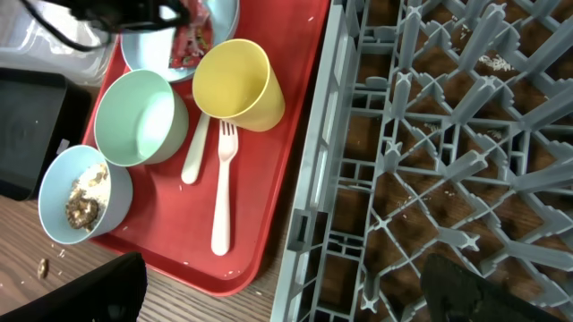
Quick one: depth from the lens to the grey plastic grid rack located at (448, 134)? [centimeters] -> 26.4
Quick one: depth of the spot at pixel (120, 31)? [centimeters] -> 30.6
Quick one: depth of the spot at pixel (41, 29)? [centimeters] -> 44.4
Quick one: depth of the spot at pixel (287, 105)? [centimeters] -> 32.9
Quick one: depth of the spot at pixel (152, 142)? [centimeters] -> 37.7
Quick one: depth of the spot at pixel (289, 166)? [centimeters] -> 31.6
